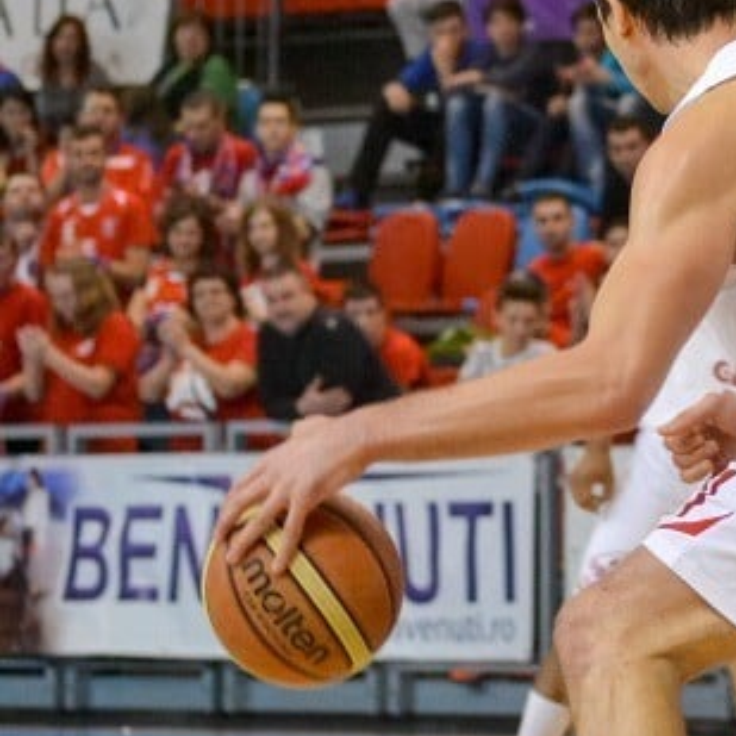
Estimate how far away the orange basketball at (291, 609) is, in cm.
500.0
